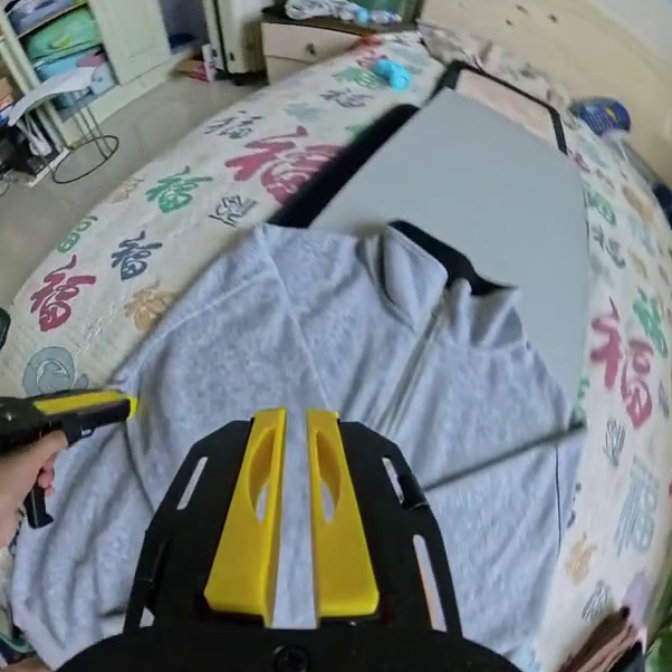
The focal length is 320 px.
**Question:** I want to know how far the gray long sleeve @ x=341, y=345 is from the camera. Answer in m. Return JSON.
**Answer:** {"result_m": 0.370}

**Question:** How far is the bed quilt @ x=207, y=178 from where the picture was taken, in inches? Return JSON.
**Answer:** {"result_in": 20.4}

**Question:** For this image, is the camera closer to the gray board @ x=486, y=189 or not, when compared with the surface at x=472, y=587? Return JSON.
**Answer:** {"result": false}

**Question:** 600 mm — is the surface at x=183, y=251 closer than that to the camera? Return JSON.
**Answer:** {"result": true}

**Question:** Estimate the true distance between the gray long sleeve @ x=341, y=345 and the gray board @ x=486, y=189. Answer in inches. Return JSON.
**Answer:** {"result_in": 17.8}

